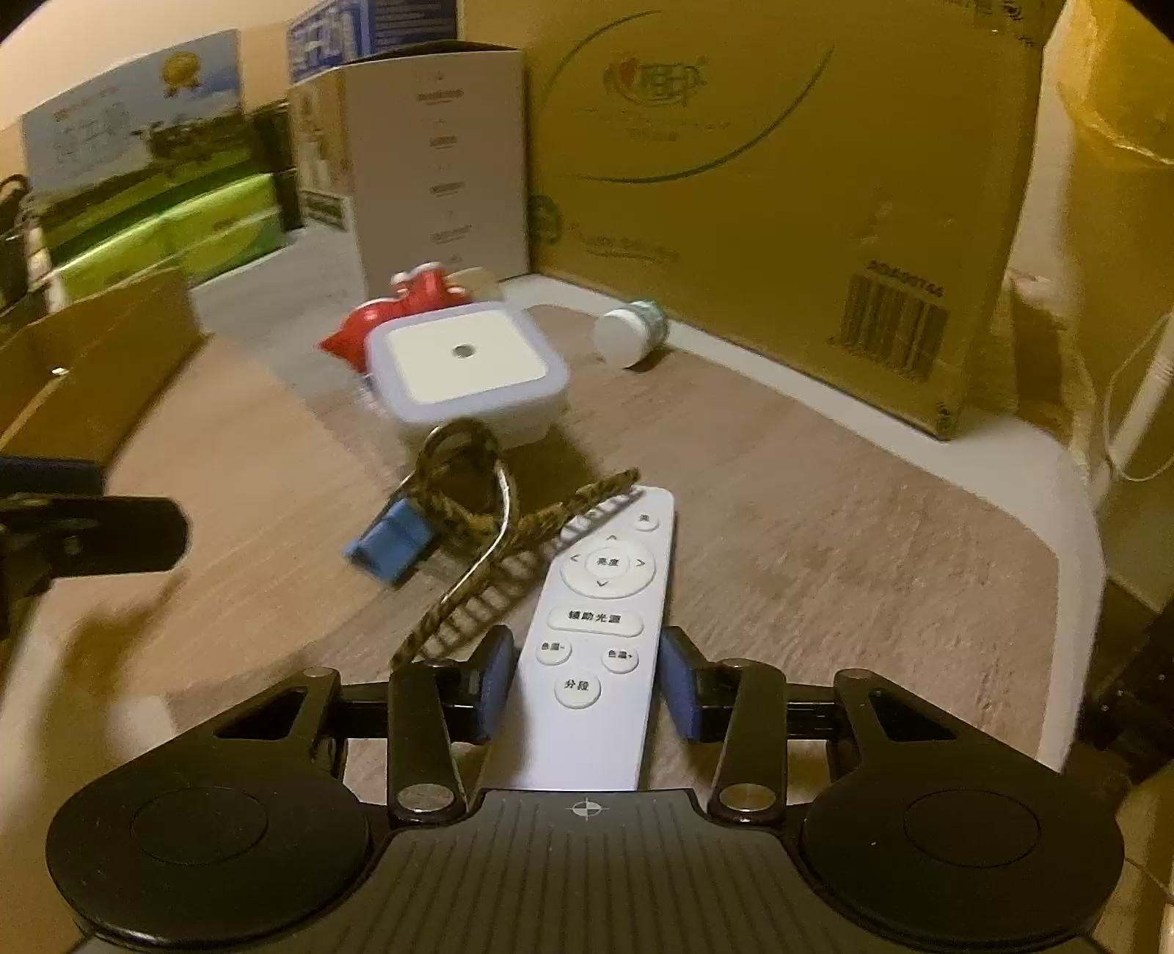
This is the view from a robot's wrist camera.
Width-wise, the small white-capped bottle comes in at 4.2 centimeters.
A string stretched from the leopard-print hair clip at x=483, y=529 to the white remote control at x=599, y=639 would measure 5.1 centimeters.
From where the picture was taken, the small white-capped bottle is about 27.4 centimeters away.
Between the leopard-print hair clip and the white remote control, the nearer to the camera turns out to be the white remote control.
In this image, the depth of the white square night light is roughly 17.9 centimeters.
